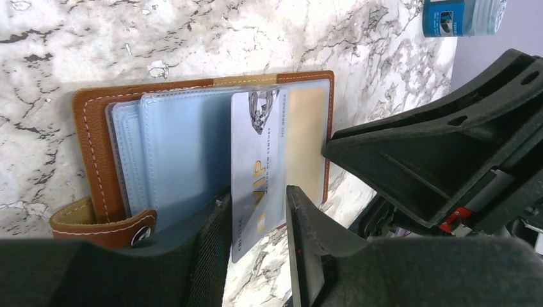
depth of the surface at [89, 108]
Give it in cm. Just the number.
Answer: 9.2
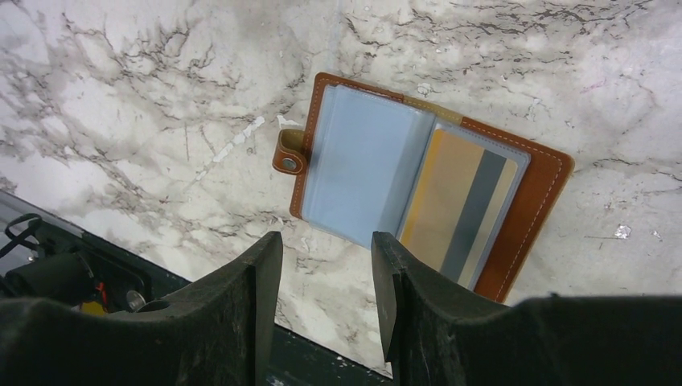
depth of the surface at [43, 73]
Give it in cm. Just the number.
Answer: 34.2
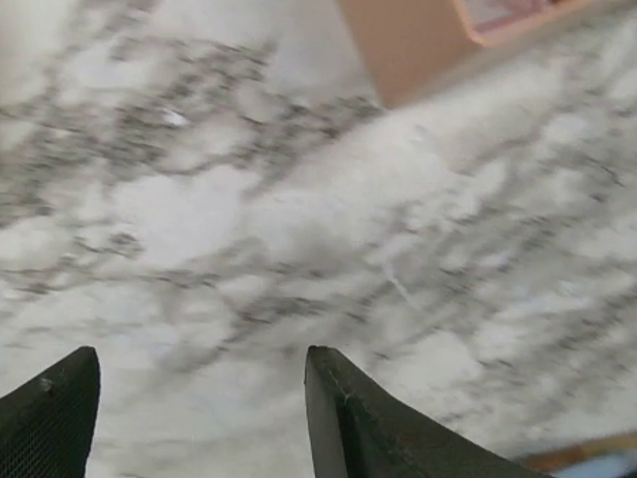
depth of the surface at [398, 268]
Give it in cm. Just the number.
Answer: 28.3
